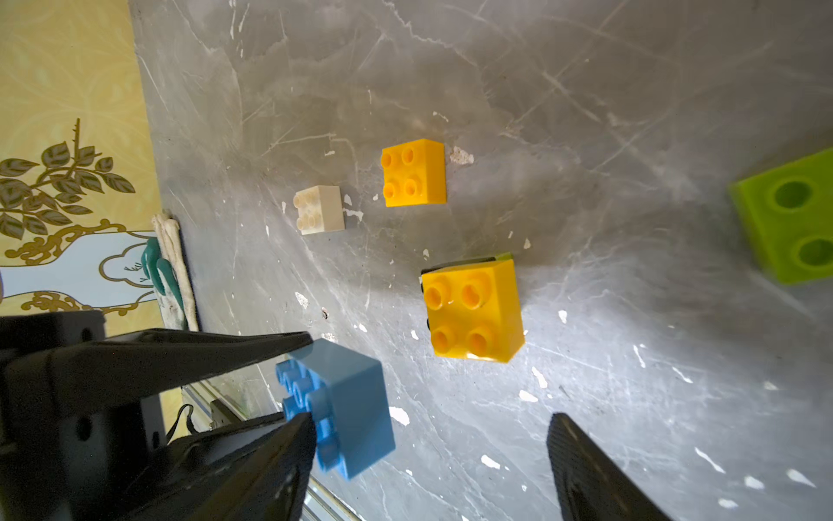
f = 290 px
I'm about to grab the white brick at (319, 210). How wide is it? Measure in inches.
1.4
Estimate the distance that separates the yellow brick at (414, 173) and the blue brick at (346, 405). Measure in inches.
4.4
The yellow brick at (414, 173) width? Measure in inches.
1.4
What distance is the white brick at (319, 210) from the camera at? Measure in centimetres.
21.9
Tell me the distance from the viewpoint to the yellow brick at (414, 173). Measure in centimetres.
16.2
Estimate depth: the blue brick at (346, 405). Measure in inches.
3.7
